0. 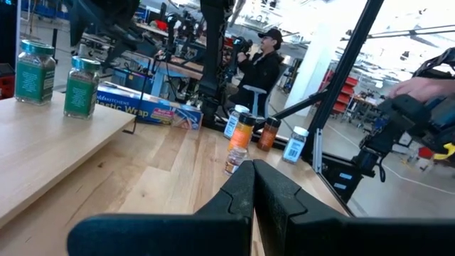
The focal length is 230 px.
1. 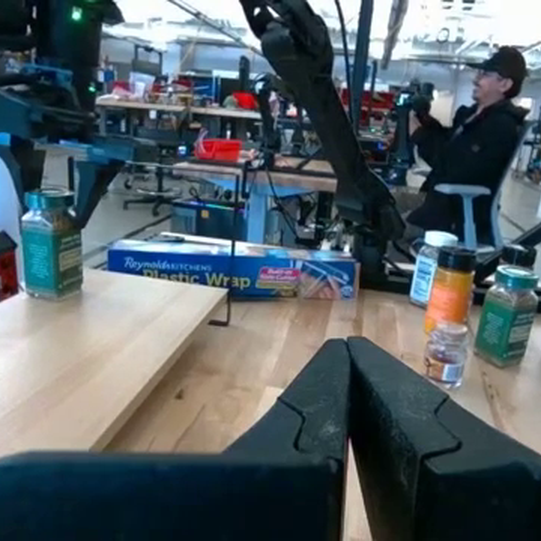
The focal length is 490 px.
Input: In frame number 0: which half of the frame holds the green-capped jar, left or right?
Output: left
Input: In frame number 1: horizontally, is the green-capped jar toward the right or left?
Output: left
